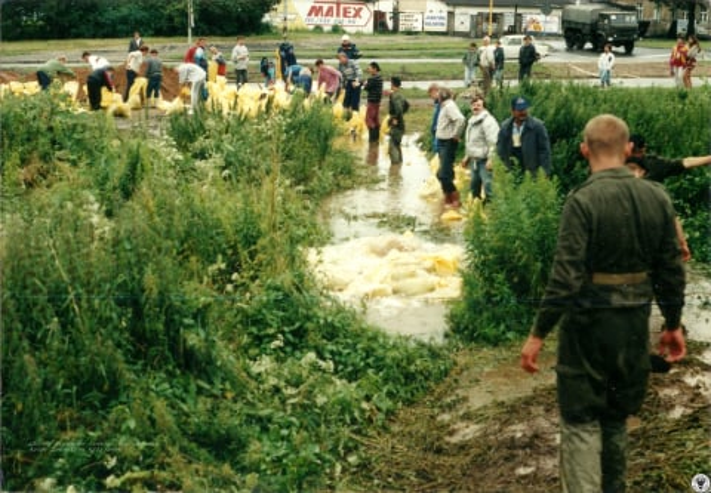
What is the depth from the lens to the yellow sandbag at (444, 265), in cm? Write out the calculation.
Edges: (424, 264), (460, 266)
Actual size parallel to the image plane ≈ 39.0 cm
Size in the image = sqrt((460 - 424)^2 + (266 - 264)^2) = 36 px
Focal length ≈ 1060 px
Depth = focal length * actual size / size in the image = 1060 * 39.0 / 36 = 1148.3 cm
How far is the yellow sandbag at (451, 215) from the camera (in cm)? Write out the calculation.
Edges: (440, 216), (463, 215)
Actual size parallel to the image plane ≈ 32.4 cm
Size in the image = sqrt((463 - 440)^2 + (216 - 215)^2) = 23 px
Depth = focal length * actual size / size in the image = 1060 * 32.4 / 23 = 1493.2 cm
